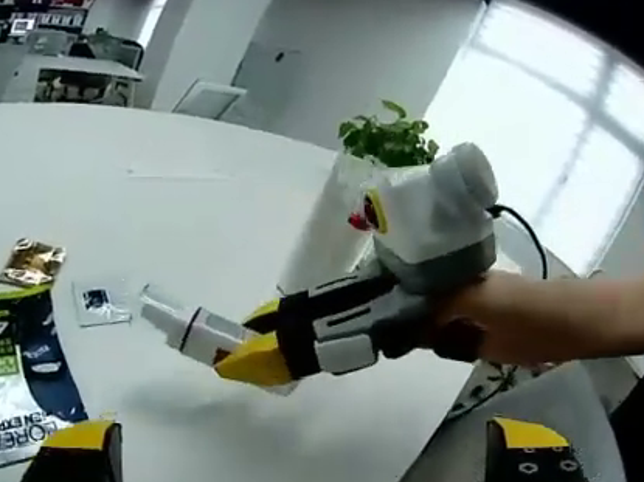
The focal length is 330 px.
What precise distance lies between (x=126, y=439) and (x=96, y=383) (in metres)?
0.05

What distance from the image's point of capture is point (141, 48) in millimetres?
3174

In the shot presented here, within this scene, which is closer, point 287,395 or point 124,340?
point 124,340

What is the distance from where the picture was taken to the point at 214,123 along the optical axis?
3.838ft

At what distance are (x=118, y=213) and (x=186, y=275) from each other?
15.3 cm

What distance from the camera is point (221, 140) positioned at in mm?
964

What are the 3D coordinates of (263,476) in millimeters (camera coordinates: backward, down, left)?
(-188, 168, 41)

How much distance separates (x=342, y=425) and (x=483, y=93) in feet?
9.02

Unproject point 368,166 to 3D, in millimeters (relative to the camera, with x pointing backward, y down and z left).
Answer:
(-318, -74, -46)

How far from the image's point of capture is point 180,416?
7.96 inches

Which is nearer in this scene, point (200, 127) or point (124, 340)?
point (124, 340)

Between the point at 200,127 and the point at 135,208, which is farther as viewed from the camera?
the point at 200,127

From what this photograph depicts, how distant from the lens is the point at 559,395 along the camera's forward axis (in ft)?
0.77

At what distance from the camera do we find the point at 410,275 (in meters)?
0.17

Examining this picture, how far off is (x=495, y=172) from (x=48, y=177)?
2.63 metres

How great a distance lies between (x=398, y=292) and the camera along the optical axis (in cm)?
18.7

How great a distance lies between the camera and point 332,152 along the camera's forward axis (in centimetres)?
177.5

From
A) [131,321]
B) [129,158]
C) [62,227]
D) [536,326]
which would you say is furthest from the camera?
[129,158]

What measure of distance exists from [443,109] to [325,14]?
1.68 m

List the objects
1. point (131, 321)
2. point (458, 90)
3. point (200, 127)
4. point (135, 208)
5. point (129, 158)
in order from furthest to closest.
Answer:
point (458, 90)
point (200, 127)
point (129, 158)
point (135, 208)
point (131, 321)

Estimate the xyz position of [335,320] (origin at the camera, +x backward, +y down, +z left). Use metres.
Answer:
(-0.185, 0.045, -0.008)

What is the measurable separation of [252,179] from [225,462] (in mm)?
642

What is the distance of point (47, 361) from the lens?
171 millimetres
